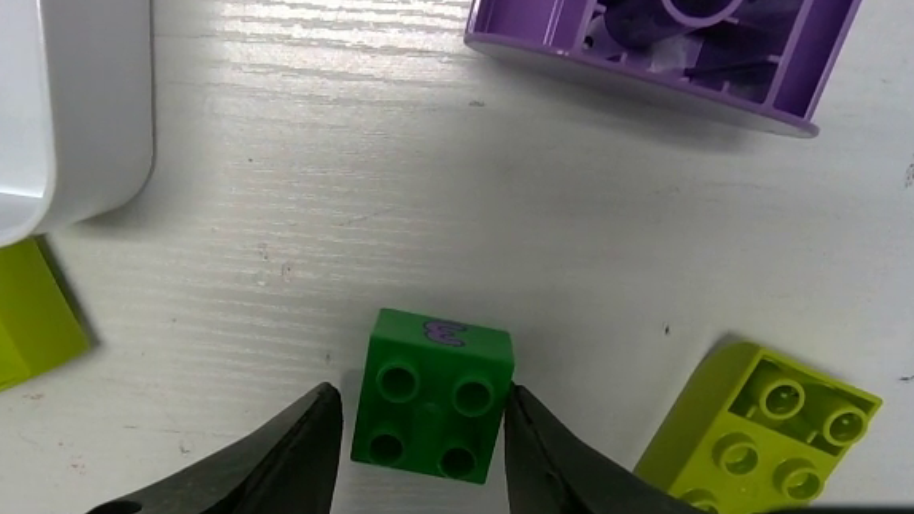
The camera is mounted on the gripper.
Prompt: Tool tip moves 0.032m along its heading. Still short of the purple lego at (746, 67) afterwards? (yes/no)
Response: no

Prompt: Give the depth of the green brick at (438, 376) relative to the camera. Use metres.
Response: 0.132m.

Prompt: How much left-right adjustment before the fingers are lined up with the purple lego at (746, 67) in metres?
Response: Estimate: 0.053m to the right.

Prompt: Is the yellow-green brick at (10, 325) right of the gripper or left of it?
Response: Left!

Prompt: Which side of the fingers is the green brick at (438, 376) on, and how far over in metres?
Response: 0.004m to the right to line up with the green brick at (438, 376).

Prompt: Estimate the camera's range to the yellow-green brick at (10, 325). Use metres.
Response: 0.133m or so.

